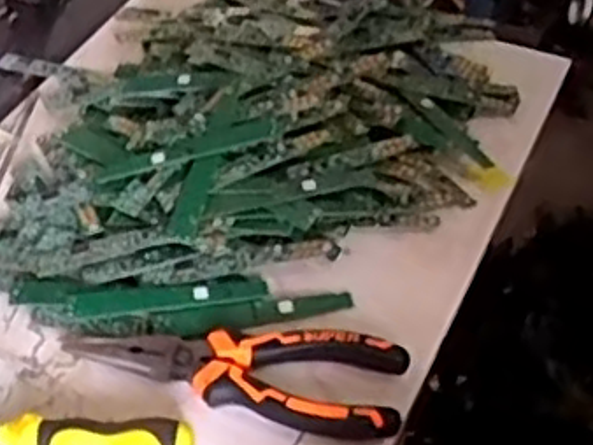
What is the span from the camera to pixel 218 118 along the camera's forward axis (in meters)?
0.538

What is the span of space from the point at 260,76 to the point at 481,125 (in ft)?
0.429

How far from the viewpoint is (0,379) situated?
456mm

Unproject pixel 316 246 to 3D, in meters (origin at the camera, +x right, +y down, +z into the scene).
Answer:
(0.010, 0.012, 0.499)

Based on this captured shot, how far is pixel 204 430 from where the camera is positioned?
0.435 meters

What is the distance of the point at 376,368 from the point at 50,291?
6.54 inches

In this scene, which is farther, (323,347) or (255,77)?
(255,77)

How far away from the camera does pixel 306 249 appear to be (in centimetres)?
49.9

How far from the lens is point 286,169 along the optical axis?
1.716 feet

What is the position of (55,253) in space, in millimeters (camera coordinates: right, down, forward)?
(-124, 16, 505)

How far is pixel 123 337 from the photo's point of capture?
0.472 meters

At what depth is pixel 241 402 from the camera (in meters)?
0.441

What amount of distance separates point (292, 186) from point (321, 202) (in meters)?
0.018

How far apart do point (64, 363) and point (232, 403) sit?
8.5 cm

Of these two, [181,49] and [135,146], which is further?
[181,49]

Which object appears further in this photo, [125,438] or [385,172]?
[385,172]

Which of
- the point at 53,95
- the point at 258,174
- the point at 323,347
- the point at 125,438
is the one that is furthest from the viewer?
the point at 53,95

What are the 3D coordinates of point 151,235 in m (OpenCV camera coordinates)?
(-0.073, 0.007, 0.497)

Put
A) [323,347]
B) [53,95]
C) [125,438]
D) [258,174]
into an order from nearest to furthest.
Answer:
[125,438]
[323,347]
[258,174]
[53,95]

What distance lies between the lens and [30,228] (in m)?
0.519

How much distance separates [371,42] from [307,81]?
0.083 meters

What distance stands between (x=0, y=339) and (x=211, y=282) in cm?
10.6

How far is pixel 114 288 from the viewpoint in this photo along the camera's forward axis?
490mm
